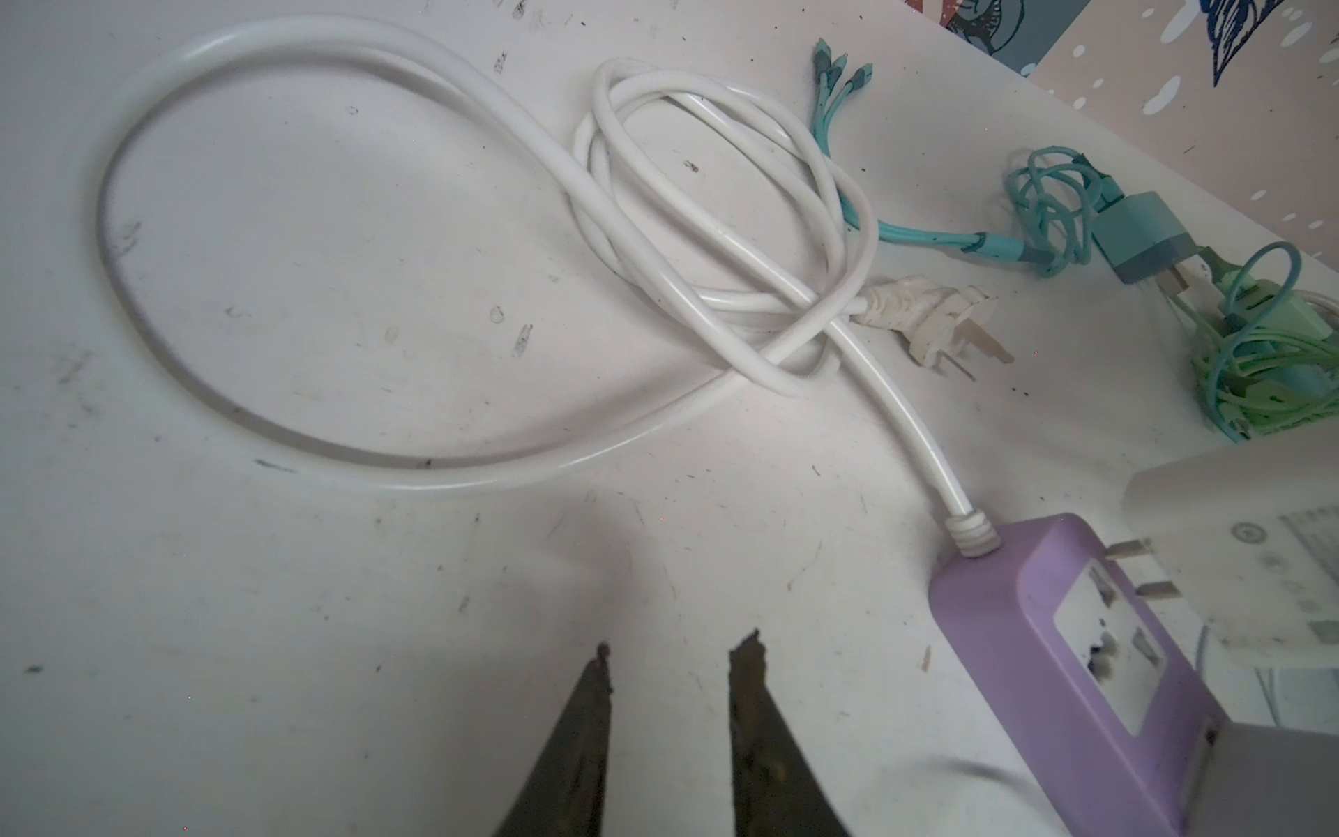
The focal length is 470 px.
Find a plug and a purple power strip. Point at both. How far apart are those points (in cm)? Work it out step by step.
Plug: pixel (936, 315), depth ≈ 18.3 cm
Purple power strip: pixel (1118, 780), depth ≈ 12.9 cm
Gap in the image plane ≈ 13.1 cm
Depth gap = 18.3 − 12.9 = 5.4 cm
Straight-line distance = √(gap in the image plane² + depth gap²) = √(13.1² + 5.4²) = 14.2 cm
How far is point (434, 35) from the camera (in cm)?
17.9
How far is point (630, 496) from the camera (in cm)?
13.7
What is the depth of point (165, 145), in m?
0.13
